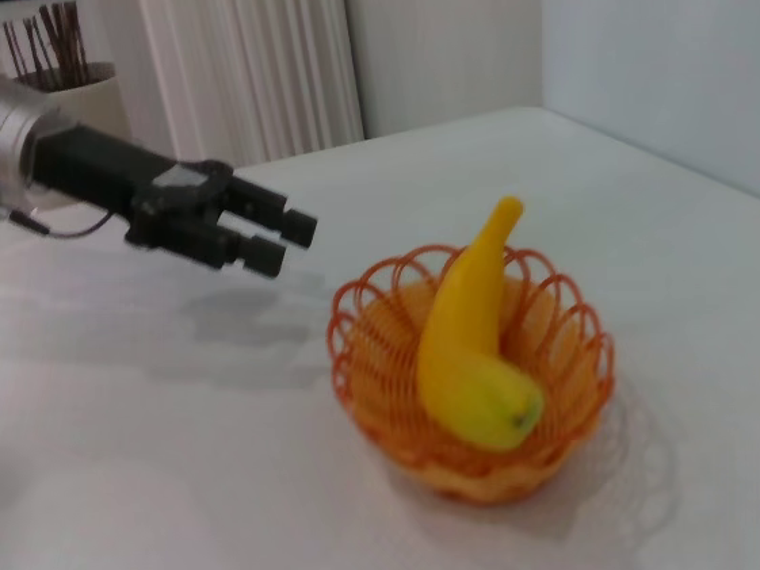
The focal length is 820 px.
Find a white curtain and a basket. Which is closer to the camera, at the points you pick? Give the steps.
White curtain: pixel (245, 30), depth ≈ 135.3 cm
Basket: pixel (369, 368), depth ≈ 38.9 cm
Depths: 38.9 < 135.3
Answer: basket
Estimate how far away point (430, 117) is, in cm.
115.5
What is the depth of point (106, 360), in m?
0.458
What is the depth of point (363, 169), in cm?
70.9
